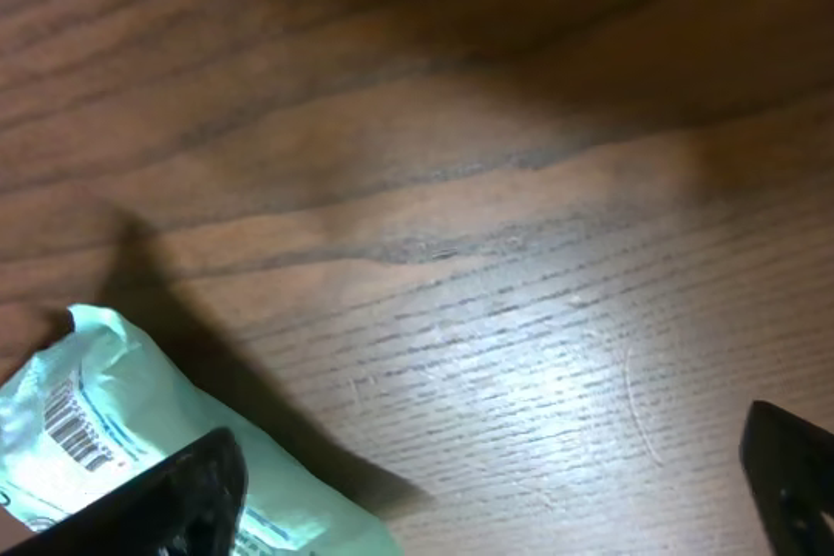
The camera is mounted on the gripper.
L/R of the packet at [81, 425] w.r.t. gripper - Left
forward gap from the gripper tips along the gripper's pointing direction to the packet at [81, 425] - 2.2 cm
